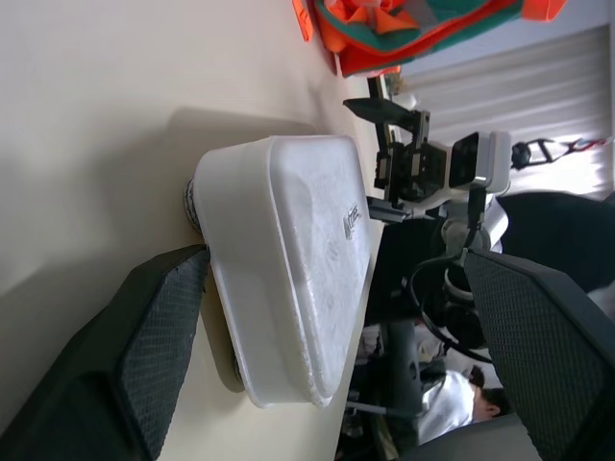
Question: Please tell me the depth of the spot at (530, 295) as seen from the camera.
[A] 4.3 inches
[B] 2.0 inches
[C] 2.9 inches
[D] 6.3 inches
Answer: C

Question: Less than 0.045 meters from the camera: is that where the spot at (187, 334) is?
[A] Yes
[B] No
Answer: B

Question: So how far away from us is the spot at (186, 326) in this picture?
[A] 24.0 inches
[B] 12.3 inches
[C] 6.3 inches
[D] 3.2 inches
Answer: D

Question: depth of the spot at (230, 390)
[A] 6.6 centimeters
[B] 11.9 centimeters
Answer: B

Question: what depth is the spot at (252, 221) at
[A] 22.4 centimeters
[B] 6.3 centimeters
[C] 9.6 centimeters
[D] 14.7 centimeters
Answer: C

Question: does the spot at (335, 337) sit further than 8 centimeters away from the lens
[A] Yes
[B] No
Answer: A

